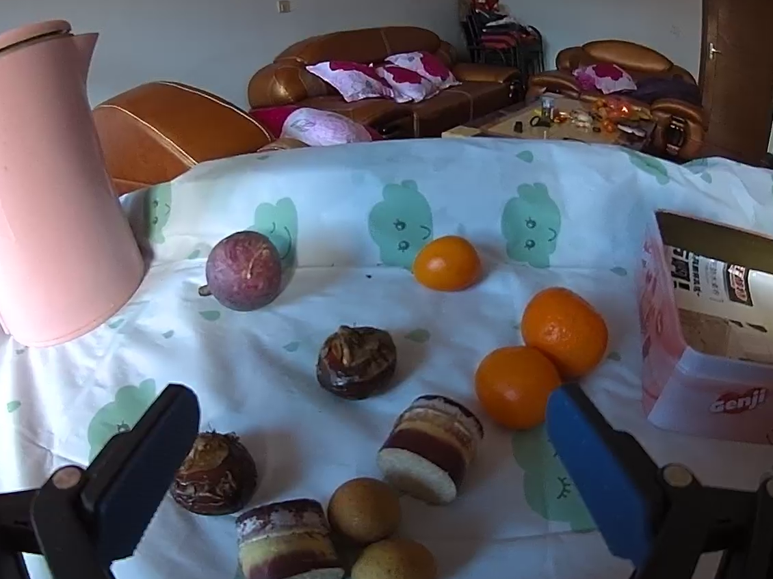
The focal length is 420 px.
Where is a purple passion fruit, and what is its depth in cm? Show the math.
Pixel: (245, 270)
Endpoints: (244, 230), (244, 311)
Size in pixels = 311 - 230 = 81 px
Real size ≈ 4.8 cm
Depth = focal length * real size / size in pixels = 420 * 4.8 / 81 = 24.9 cm
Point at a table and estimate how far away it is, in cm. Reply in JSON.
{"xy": [42, 417], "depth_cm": 17.9}
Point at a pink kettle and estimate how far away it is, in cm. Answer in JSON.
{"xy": [21, 184], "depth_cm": 19.0}
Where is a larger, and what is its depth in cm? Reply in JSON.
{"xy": [565, 331], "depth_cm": 17.6}
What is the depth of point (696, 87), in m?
2.50
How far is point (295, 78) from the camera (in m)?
2.27
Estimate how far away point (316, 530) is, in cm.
11.7
